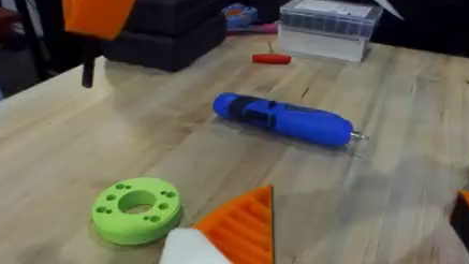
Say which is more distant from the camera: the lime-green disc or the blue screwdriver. the blue screwdriver
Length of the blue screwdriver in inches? about 9 in
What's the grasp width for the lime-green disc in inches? about 3 in
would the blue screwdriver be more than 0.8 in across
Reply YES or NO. YES
